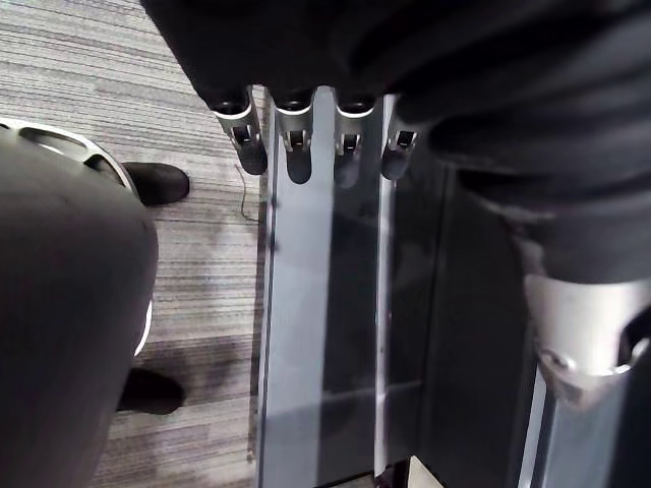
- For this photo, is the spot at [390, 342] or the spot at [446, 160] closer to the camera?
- It looks like the spot at [446, 160] is nearer.
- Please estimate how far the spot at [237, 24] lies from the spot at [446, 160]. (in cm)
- Looks like 5.6 cm.
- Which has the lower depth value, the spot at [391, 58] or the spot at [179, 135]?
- the spot at [391, 58]
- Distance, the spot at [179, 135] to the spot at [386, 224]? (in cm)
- Approximately 39.1 cm.
